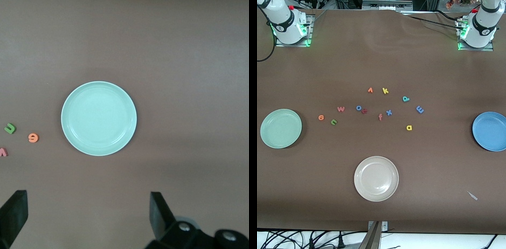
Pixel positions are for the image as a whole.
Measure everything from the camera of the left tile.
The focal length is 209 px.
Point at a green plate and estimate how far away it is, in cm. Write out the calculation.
Pixel: (98, 118)
Opposite edges: (61, 118), (137, 118)
Span in the image = 137 - 61 = 76 px
True span: about 20.0 cm
Depth = focal length * true span / span in the image = 209 * 20.0 / 76 = 55.0 cm
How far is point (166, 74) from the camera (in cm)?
55.6
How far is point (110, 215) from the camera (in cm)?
62.0
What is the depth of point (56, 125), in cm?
57.7
